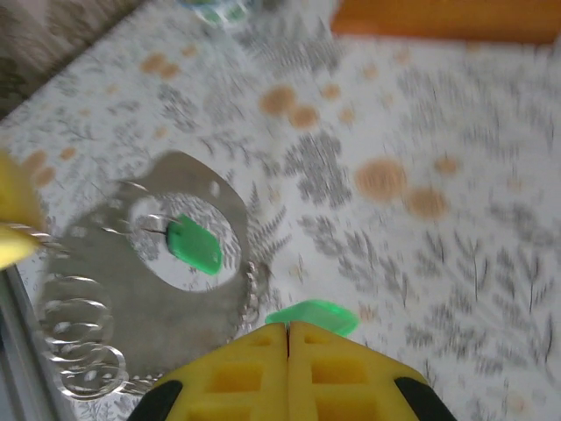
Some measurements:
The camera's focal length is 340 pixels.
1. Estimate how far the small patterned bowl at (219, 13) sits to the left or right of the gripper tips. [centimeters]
7 cm to the left.
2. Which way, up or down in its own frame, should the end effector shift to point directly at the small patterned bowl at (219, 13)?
Up.
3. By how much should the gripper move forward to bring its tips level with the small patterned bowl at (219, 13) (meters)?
0.39 m.
